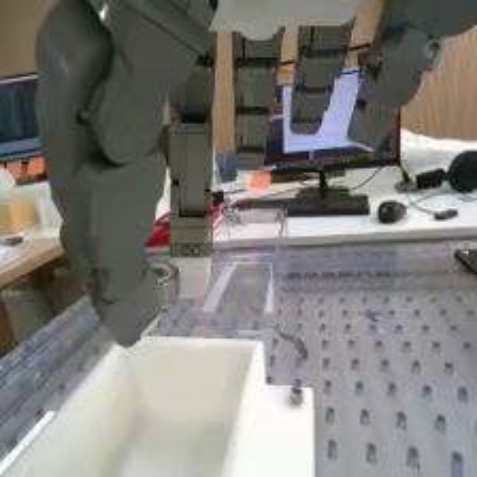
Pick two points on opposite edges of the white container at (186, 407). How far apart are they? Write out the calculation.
Physical size ≈ 15.6 cm
Edges: (62, 407), (311, 407)
Size in pixels = 311 − 62 = 249 px
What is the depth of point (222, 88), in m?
2.64
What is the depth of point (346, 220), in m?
0.83
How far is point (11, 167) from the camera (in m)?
1.42
